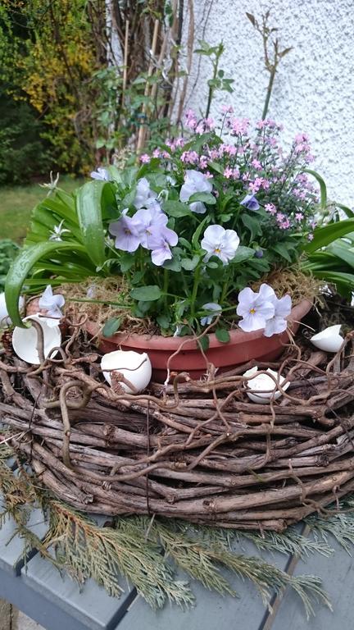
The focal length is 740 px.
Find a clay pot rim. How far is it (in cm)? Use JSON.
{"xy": [189, 340], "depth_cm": 76.8}
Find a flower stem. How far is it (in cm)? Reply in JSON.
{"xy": [195, 289], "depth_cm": 78.0}
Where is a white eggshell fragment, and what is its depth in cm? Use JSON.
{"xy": [128, 368], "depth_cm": 76.4}
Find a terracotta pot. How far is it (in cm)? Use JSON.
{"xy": [193, 353], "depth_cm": 80.1}
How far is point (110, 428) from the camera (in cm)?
74.0
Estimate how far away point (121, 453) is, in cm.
75.6
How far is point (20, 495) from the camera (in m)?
0.78
